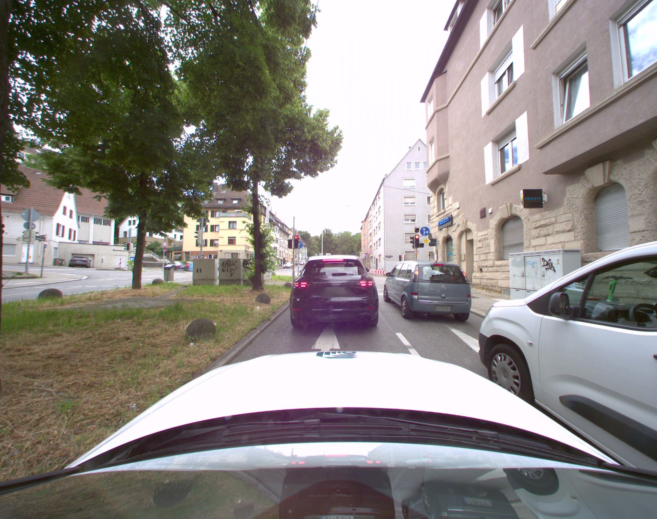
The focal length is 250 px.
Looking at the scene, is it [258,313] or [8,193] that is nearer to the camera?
[8,193]

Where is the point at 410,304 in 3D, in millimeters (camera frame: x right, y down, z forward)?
(1993, 1168, 6317)

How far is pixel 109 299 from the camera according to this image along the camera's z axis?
8.08 meters

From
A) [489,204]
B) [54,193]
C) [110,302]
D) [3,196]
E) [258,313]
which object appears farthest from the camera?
[54,193]

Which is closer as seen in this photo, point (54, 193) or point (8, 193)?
point (8, 193)

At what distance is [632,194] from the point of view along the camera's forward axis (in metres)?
5.62

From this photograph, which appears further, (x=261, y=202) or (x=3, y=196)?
(x=261, y=202)

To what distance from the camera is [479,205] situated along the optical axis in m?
11.9

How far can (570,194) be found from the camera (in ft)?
23.5

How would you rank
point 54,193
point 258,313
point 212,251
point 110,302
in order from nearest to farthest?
point 258,313, point 110,302, point 54,193, point 212,251

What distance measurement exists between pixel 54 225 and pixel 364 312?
148ft

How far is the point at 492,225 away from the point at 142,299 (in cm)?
1388

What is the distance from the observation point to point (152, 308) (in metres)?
6.29

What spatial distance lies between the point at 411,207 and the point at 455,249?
2352 centimetres

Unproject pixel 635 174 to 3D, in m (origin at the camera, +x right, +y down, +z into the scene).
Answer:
(6.84, -1.87, 5.56)

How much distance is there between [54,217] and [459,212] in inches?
1816

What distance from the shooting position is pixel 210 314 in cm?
580

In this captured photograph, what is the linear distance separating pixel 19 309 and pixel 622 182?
14.5 m

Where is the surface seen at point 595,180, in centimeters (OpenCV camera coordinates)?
(684, -200, 641)

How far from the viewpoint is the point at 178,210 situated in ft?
31.6

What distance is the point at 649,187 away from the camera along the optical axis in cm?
538

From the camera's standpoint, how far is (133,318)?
497 cm

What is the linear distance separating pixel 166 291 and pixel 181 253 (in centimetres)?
4731
